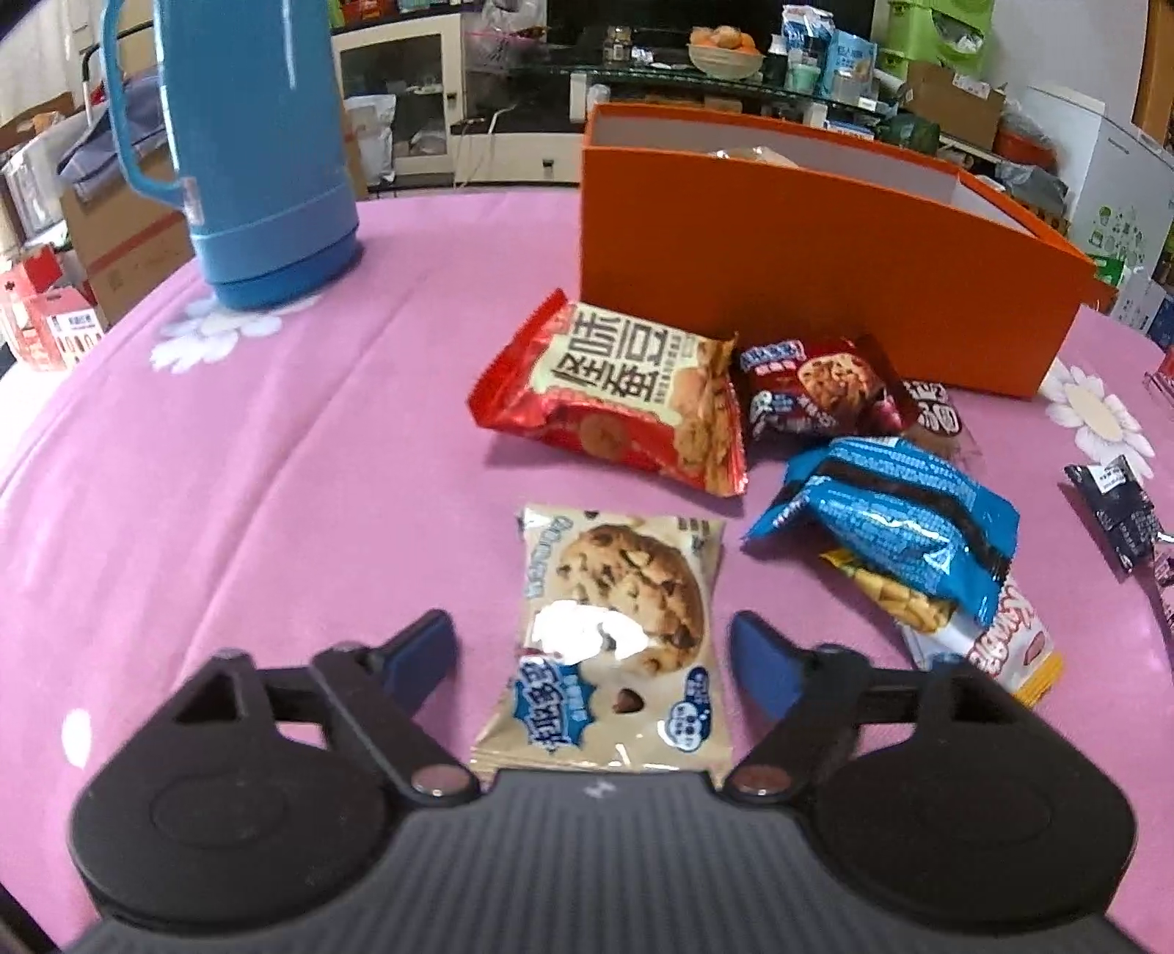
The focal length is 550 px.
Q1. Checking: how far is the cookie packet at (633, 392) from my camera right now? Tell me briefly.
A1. The cookie packet at (633, 392) sits about 19.9 cm away.

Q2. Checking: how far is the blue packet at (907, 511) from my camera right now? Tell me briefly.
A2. The blue packet at (907, 511) sits about 14.9 cm away.

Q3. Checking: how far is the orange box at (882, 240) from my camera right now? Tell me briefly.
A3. The orange box at (882, 240) sits about 20.0 cm away.

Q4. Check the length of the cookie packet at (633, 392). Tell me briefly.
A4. around 9.7 cm

